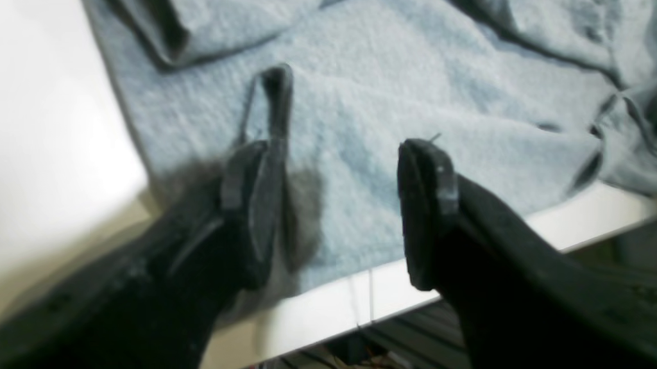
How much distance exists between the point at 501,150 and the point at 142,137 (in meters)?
0.207

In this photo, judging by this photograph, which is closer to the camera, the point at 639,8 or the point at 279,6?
the point at 279,6

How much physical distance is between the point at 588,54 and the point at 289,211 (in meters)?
0.333

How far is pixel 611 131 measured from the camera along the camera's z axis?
364 mm

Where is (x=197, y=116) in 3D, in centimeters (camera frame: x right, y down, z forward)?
(-5.1, -2.7, 14.0)

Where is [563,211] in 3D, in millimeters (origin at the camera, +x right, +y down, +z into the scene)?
(225, 26, 323)

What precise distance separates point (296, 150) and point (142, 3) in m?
0.075

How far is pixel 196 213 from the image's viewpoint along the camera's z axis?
0.079m

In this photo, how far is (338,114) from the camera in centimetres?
15.6

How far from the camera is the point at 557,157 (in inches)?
10.45

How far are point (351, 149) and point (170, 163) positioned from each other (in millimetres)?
76

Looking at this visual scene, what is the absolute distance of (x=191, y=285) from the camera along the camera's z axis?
7.5cm

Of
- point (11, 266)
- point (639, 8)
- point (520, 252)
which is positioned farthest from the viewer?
point (639, 8)

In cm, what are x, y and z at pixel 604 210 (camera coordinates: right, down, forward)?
(31.1, 2.9, 37.7)

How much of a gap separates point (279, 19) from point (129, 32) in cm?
5.5

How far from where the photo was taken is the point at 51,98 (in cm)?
11.8

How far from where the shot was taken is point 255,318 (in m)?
0.160

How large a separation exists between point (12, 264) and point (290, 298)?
0.332ft

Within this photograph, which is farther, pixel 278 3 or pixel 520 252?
pixel 278 3

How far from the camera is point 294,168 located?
15.1 cm

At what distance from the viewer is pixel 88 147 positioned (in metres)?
0.123

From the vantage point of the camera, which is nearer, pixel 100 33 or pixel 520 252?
pixel 520 252

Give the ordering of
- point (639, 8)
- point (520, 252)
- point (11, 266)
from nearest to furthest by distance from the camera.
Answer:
point (520, 252), point (11, 266), point (639, 8)
